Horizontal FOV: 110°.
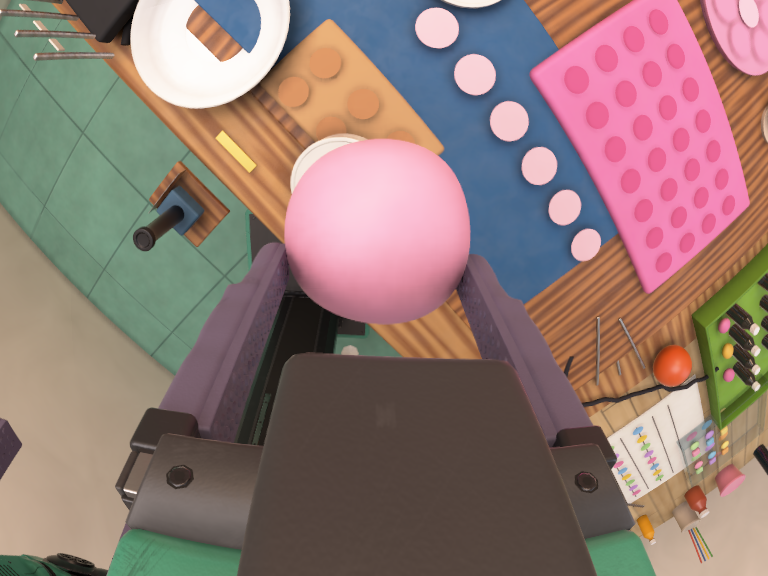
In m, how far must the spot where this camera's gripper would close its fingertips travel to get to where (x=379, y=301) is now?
0.026

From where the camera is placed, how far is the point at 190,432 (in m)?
0.070

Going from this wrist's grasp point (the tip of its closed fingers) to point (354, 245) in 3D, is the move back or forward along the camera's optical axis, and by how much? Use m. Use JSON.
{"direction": "back", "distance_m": 0.033}

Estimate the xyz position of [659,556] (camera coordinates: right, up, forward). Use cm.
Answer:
(168.6, -164.4, 163.1)

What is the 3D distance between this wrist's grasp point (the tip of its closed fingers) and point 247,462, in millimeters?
119

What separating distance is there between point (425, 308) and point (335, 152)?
2.74 inches

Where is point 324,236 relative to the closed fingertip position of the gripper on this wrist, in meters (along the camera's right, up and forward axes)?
(-0.017, 0.009, -0.031)

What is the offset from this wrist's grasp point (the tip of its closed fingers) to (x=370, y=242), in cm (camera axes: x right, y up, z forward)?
(0.0, 0.6, -3.4)

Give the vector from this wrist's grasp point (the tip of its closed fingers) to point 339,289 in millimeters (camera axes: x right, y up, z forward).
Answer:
(-12, -10, -24)

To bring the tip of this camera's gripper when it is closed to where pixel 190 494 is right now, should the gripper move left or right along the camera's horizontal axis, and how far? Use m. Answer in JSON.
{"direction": "left", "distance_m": 0.025}

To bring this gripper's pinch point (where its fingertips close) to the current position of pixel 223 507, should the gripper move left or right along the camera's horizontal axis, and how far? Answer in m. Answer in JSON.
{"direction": "left", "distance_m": 0.019}

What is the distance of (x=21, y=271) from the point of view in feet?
4.022

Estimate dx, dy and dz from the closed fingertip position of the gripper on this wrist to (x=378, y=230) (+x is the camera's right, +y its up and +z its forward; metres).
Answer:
(0.002, 0.010, -0.035)

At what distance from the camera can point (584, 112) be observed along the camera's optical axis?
1.696 ft

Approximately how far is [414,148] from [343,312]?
6.9cm

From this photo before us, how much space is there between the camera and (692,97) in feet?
1.606

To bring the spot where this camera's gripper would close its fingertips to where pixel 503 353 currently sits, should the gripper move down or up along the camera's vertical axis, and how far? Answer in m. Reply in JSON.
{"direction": "down", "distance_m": 0.028}

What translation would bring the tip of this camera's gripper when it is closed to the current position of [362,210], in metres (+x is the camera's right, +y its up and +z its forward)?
(-0.003, 0.017, -0.035)

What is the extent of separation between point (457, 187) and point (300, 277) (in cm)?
6.9

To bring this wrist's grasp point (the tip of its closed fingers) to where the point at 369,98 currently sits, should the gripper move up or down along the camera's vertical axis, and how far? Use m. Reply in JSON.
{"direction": "up", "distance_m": 0.254}
